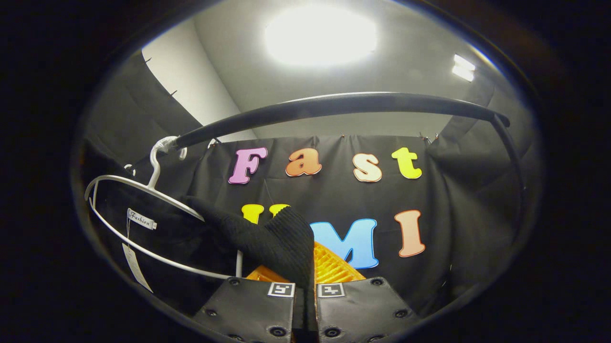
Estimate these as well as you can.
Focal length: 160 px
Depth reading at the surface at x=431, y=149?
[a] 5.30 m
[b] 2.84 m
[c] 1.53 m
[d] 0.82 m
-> d
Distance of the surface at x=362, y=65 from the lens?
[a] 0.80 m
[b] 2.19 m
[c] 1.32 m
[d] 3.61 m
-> c
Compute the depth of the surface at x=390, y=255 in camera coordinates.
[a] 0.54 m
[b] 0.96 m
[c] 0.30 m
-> a
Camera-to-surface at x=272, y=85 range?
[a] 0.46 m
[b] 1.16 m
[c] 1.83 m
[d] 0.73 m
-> c
